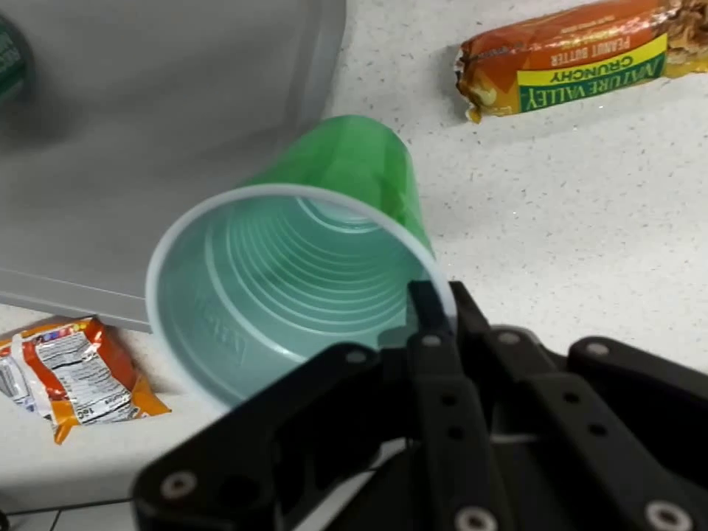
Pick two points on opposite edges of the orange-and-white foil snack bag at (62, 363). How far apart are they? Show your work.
Actual span ≈ 8.6 cm
Edges: (50, 321), (81, 426)
Span in pixels = √((81 - 50)² + (426 - 321)²) = 109 px
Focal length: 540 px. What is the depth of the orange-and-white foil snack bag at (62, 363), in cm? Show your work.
Depth = focal length × actual span / span in pixels = 540 × 8.6 / 109 = 42.6 cm
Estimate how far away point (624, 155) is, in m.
0.313
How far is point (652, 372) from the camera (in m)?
0.109
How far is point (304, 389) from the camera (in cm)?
10.7
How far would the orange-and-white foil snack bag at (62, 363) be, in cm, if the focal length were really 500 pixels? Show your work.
Depth = focal length × actual span / span in pixels = 500 × 8.6 / 109 = 39.4 cm
